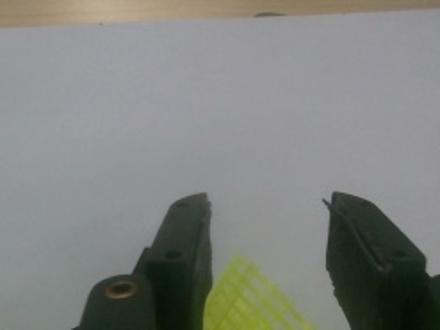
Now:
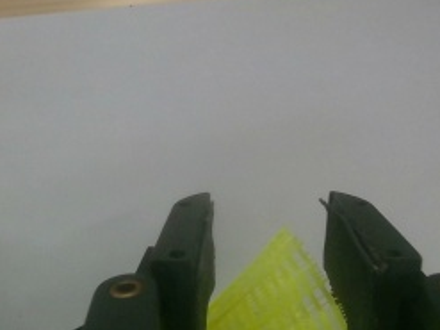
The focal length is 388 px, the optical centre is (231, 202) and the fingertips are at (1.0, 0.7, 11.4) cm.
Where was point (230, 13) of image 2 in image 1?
[214, 32]
